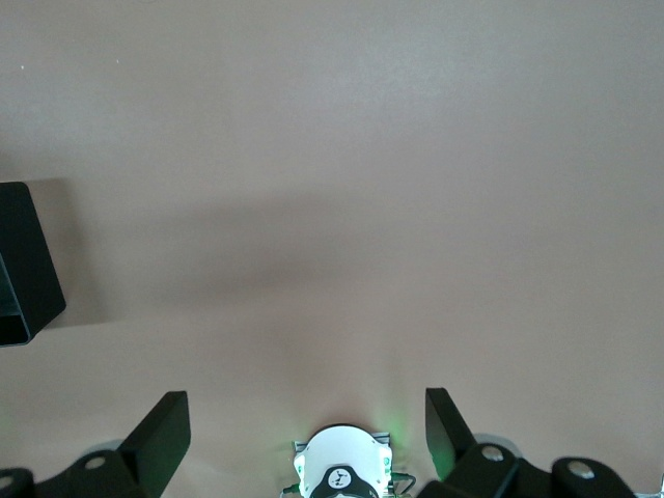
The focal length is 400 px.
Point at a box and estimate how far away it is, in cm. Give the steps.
Location: (26, 270)
Opposite edges: (33, 202), (33, 338)
Span in the image = 338 - 202 = 136 px
True span ≈ 21.1 cm
Depth = focal length * true span / span in the image = 400 * 21.1 / 136 = 62.1 cm
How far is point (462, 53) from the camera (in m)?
0.566
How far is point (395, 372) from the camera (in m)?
0.717
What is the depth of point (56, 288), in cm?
65.2
